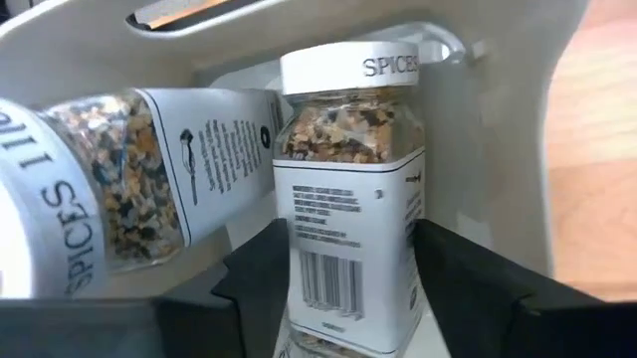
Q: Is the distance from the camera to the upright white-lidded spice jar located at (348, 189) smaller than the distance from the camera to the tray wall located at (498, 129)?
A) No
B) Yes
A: B
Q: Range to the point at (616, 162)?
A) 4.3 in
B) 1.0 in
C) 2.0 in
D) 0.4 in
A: A
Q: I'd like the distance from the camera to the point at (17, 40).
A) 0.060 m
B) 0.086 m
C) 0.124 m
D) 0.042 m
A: B
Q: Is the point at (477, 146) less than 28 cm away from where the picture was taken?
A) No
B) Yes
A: B
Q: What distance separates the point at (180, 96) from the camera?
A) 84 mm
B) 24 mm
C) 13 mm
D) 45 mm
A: A
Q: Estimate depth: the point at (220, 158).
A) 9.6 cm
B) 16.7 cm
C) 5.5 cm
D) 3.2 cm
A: A
